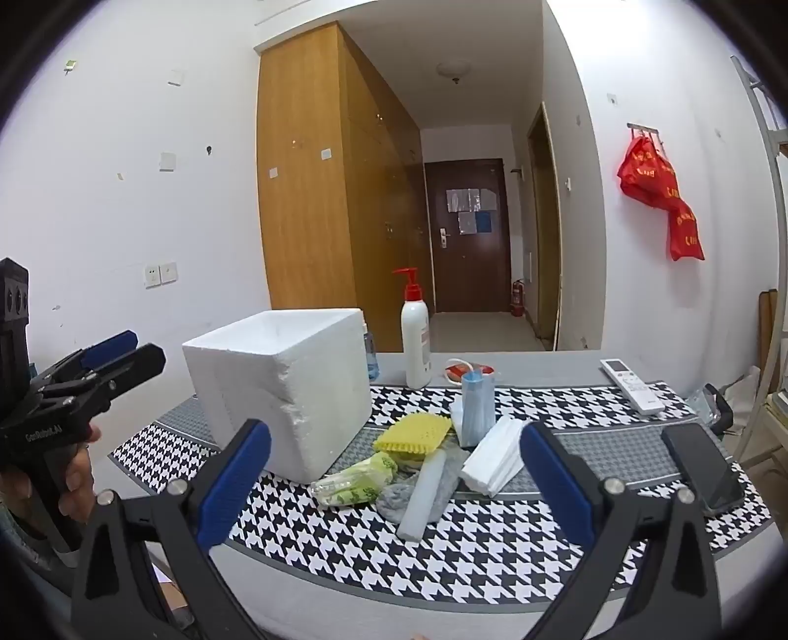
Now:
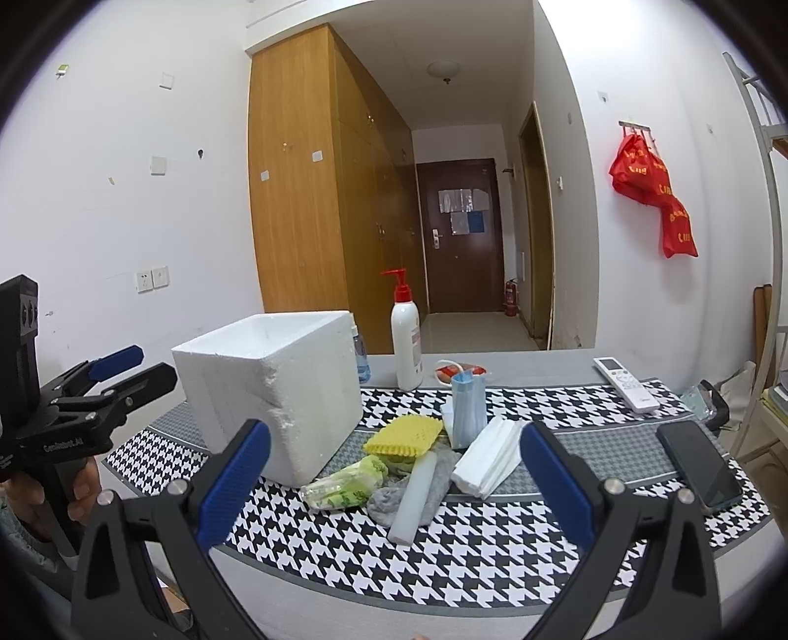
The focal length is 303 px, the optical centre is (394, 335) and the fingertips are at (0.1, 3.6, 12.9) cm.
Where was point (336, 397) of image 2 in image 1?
[347, 394]
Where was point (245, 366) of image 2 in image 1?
[257, 361]
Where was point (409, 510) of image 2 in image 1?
[418, 506]
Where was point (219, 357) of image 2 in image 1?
[231, 353]
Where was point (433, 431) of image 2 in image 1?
[442, 429]
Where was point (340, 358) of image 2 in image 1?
[351, 355]
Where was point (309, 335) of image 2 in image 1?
[321, 332]
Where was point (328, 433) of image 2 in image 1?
[339, 430]
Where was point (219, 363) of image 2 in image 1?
[231, 358]
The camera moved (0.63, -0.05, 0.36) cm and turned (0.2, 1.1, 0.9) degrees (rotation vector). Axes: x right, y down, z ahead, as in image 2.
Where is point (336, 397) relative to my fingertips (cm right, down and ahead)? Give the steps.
Match in image 1: (347, 394)
Lens distortion: small
Corrected for the turn = (347, 394) rotated by (-0.2, -1.1, -0.9) degrees = (342, 396)
Parallax in x = 342 - 336 = 6 px, too small to triangulate
Estimated depth: about 36.3 cm
Right of the camera: about -7.2 cm
Down from the camera: about 7.7 cm
From the fingertips = (right, down, depth) - fingertips = (-7.2, 7.7, 36.3) - (0.1, 3.6, 12.9) = (-7.3, 4.1, 23.4) cm
Is that point where the fingertips would close? no
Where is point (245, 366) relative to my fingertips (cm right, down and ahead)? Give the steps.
Match in image 1: (257, 361)
Lens distortion: small
Corrected for the turn = (257, 361) rotated by (-0.2, -1.1, -0.9) degrees = (250, 365)
Parallax in x = 250 - 245 = 5 px, too small to triangulate
Estimated depth: about 25.4 cm
Right of the camera: about -13.8 cm
Down from the camera: about 2.8 cm
From the fingertips = (right, down, depth) - fingertips = (-13.8, 2.8, 25.4) - (0.1, 3.6, 12.9) = (-13.9, -0.8, 12.5) cm
Is that point where the fingertips would close? no
